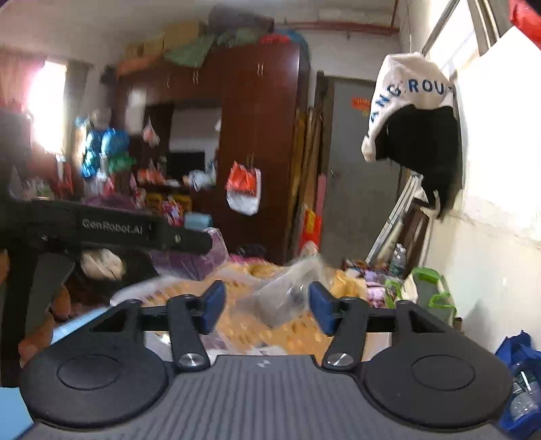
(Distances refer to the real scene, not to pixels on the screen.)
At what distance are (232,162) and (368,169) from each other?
1.362 m

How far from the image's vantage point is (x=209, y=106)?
8.784ft

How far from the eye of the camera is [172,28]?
2.311 m

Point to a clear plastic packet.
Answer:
[287,294]

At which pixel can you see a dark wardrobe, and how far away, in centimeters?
(257, 142), 231.0 centimeters

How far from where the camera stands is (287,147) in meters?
2.243

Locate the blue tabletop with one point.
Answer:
[10, 406]

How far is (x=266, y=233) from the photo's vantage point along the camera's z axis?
244.2 cm

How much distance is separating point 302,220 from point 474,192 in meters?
1.809

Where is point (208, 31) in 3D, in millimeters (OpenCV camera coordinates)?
(-698, -2276, 2251)

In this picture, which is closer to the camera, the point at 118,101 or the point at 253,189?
the point at 253,189

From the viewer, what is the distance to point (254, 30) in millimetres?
2112

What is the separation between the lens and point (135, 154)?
9.223 ft

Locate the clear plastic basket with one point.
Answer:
[145, 291]

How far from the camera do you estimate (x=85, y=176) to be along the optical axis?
260.3cm

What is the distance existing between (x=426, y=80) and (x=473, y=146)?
42.5 cm

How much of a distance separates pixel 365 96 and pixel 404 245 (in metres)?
1.629

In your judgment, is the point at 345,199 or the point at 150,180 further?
the point at 150,180

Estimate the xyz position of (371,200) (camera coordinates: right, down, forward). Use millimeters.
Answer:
(1047, -255, 2403)

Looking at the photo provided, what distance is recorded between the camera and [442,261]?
3.295 ft

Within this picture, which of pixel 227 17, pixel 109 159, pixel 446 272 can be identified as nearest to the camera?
pixel 446 272
